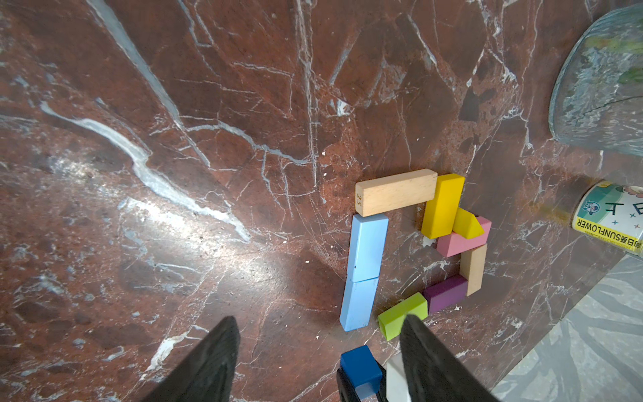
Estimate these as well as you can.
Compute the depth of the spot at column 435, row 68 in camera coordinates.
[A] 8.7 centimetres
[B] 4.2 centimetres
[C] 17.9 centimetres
C
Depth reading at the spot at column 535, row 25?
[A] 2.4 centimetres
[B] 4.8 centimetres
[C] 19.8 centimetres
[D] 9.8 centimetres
C
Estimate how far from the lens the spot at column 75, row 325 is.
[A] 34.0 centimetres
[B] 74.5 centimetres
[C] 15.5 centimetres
C
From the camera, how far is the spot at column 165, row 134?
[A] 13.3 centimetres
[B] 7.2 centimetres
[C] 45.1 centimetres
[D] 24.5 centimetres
A
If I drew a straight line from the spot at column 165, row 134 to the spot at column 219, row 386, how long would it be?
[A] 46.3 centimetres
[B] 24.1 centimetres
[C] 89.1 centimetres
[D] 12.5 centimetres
D
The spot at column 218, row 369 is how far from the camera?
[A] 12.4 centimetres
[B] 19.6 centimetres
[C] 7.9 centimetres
C
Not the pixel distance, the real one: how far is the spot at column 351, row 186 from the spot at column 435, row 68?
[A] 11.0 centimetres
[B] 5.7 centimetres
A
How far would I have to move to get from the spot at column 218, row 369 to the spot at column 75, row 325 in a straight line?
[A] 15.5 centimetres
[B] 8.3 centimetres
A
